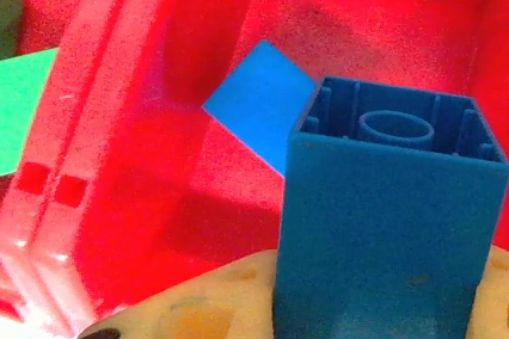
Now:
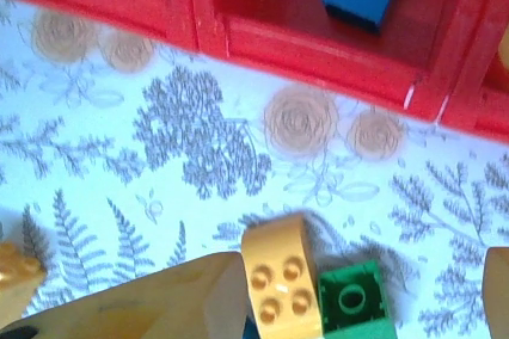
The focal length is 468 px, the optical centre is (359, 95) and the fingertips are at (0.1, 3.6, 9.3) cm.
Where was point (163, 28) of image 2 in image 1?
[5, 296]
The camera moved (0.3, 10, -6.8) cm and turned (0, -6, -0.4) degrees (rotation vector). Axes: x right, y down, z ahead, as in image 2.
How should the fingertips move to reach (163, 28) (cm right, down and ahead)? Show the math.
In image 1: (5, 296)
Lens distortion: small
Without the rotation = (5, 296) rotated by (0, 6, 0.4) degrees = (75, 280)
Parallax in y = 280 − 28 = 252 px
Pixels from centre = 280 − 95 = 185 px
Depth = (focal length × move down − pixels from centre × move ahead) ÷ parallax = (468 × 10 − 185 × (-6.8)) ÷ 252 = (4680 − (-1258)) ÷ 252 = 5938 ÷ 252 = 23.6 cm
Right of the camera = (x − centre x) × depth ÷ focal length = (163 − 359) × 23.6 ÷ 468 = -9.9 cm
Down from the camera = (y − centre y) × depth ÷ focal length = (28 − 95) × 23.6 ÷ 468 = -3.4 cm
Offset = (right, down, depth) − fingertips = (-9.9, -3.4, 23.6) − (0.1, 3.6, 9.3) = (-10.0, -7.0, 14.3) cm
Would closing now pinch that exact spot? no
